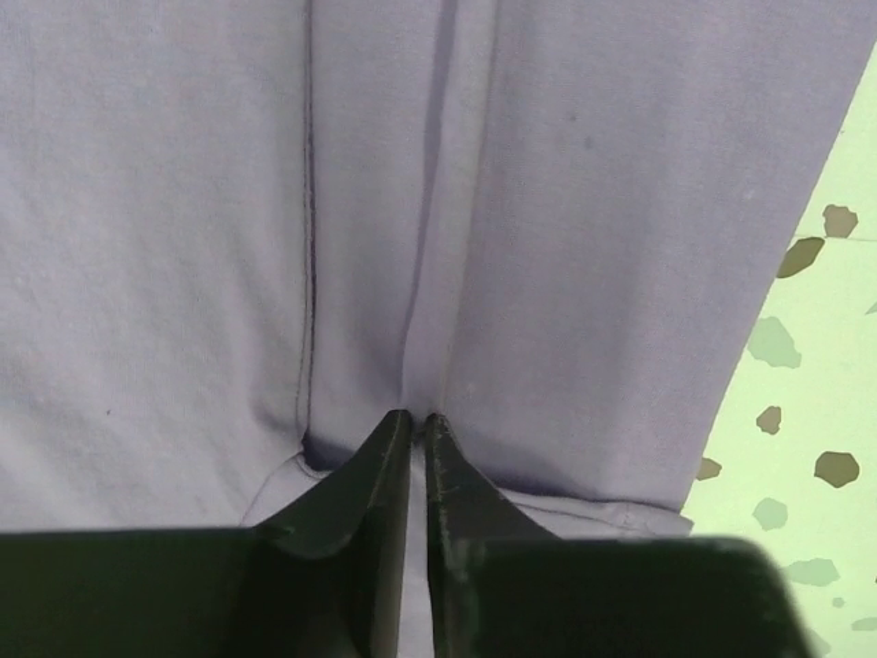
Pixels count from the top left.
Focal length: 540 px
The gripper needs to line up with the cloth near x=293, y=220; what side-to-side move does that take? Left 3.1 cm.
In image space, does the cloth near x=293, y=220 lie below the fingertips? No.
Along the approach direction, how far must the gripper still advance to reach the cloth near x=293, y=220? Around 3.3 cm.
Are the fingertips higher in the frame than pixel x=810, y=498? Yes.
